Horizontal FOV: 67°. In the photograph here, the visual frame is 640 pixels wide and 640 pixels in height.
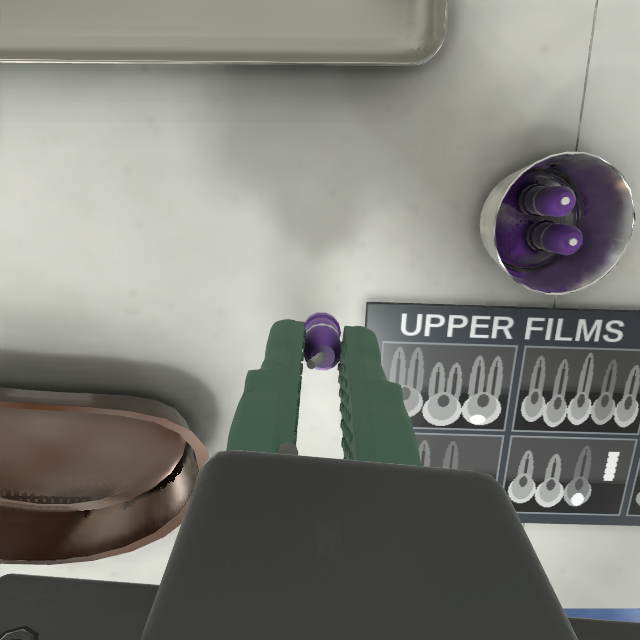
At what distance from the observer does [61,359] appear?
257 mm

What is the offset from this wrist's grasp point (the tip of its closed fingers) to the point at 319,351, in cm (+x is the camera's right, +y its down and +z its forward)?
(-0.1, 0.2, -1.2)

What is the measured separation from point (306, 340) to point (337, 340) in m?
0.01

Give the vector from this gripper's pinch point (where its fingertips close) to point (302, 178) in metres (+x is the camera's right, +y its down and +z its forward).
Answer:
(-0.009, -0.077, 0.064)

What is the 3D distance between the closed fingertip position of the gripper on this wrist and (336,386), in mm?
98

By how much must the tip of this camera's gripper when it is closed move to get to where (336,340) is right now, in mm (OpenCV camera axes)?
(5, -2, -8)

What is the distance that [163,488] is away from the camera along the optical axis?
0.27m

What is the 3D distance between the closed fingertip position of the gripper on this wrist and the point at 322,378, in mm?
95

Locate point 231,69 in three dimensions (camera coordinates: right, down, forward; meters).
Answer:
(-0.040, -0.114, 0.220)

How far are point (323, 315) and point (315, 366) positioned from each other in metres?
0.04

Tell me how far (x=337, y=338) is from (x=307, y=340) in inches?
0.41

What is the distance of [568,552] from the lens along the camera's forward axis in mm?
292

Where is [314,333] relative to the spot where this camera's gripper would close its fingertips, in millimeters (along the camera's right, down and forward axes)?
(-3, -4, -6)

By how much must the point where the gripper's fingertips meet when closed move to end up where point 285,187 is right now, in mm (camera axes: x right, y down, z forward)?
(-18, -73, 65)

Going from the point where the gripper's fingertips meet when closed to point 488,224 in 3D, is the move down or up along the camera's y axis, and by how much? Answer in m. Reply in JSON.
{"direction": "up", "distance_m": 0.051}

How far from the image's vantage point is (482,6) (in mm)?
214

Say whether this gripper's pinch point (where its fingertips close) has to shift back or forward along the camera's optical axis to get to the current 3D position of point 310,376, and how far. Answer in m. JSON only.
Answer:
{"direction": "forward", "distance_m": 0.092}

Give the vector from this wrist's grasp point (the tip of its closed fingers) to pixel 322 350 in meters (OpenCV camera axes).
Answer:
(0.000, 0.001, -0.012)

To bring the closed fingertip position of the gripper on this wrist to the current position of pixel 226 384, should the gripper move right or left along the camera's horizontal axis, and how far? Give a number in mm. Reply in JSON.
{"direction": "left", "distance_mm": 51}

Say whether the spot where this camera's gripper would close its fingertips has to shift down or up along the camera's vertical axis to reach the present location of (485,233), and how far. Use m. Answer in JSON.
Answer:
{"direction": "up", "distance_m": 0.049}
